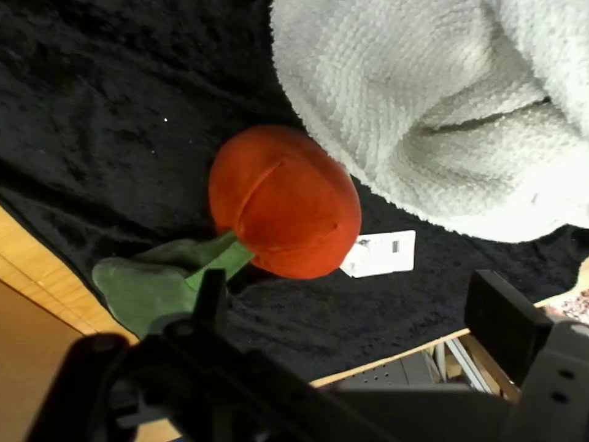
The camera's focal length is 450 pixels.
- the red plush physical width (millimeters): 58
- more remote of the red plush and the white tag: white tag
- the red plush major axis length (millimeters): 83
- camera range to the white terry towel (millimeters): 195
